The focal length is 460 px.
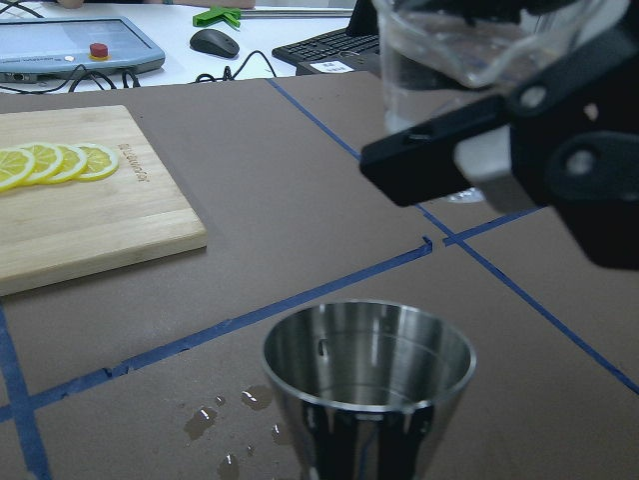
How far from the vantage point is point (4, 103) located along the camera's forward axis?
0.496 m

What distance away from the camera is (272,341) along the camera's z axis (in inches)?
5.64

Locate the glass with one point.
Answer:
(469, 45)

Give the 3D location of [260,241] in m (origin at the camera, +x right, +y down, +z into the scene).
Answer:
(-0.054, -0.001, 0.421)

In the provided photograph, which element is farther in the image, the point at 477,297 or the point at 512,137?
the point at 477,297

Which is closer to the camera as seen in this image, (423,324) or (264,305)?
(423,324)

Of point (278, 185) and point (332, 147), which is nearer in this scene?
point (278, 185)

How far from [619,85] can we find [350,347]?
112mm

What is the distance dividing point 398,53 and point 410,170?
2.8 cm

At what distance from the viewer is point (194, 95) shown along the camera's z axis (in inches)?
24.27

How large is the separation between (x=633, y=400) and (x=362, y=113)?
1.576ft

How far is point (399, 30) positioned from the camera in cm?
10.4

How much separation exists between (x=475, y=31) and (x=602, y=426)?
1.134ft

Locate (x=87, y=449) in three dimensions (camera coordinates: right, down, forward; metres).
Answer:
(-0.130, 0.116, 0.259)

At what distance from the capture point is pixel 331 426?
11.6 cm

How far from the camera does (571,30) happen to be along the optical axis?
94mm

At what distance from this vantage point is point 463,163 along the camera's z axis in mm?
106

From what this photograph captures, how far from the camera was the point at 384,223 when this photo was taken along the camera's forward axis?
0.480m
